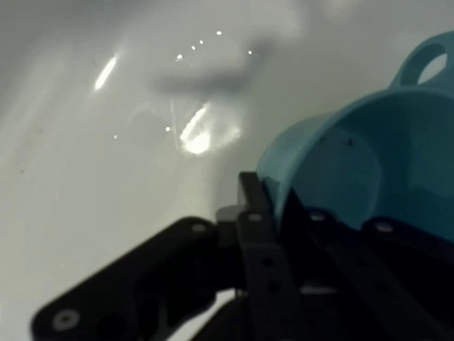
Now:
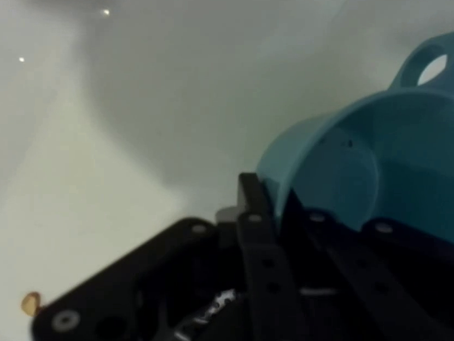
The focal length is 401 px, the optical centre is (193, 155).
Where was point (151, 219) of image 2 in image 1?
hidden
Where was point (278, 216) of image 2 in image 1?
on the gripper
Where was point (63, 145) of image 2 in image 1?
[201, 203]
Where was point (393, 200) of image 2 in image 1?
moved
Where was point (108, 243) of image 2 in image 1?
hidden
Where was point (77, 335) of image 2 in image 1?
on the gripper
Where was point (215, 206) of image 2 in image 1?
hidden
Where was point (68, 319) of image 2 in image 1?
on the gripper
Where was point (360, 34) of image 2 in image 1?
out of view
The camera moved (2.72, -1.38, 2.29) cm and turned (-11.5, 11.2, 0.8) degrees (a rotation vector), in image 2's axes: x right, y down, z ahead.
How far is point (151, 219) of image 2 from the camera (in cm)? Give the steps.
Match in image 1: hidden, so can't triangulate
Depth ≈ 22.8 cm
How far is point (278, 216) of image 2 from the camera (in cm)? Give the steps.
Match in image 1: it moves with the camera, so can't triangulate
Depth ≈ 13.4 cm
